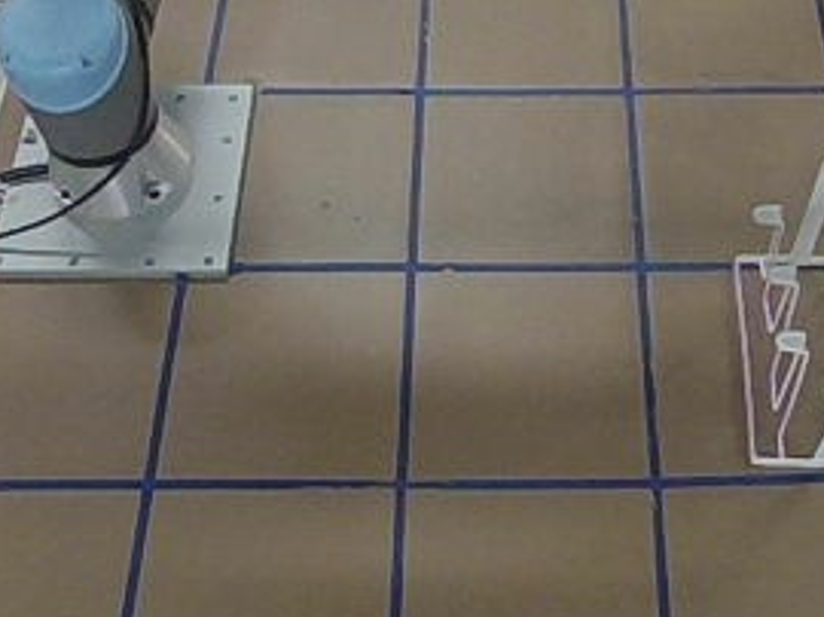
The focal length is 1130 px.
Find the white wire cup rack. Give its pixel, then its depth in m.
(819, 374), 1.115 m
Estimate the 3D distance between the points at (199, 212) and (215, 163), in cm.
6.2
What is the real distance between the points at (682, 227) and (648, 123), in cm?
14.2
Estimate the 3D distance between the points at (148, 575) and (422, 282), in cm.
38.9
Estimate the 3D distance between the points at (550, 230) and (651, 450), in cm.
27.0
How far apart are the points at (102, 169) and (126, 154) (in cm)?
3.1
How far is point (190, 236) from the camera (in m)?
1.185
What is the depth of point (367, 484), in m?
1.060
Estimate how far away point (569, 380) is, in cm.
111.3
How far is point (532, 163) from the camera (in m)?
1.249
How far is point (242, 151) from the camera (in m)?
1.249
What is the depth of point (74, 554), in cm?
103.0
